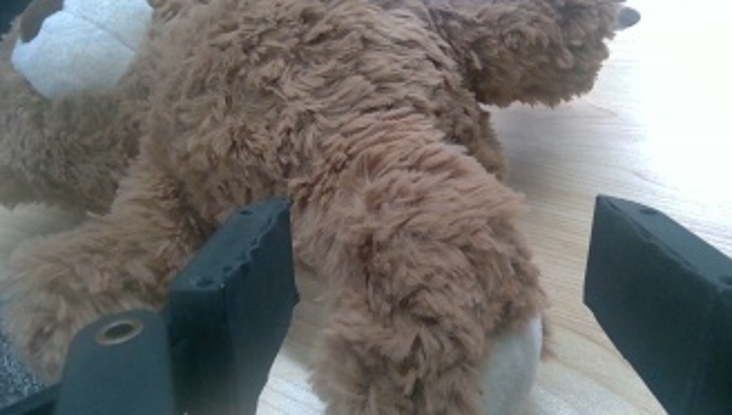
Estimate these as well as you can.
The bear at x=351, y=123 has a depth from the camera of 17cm.
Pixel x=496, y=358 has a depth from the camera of 13cm.
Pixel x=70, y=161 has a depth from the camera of 24cm.
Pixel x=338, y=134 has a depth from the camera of 17cm.
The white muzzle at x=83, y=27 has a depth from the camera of 23cm.
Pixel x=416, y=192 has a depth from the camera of 14cm.
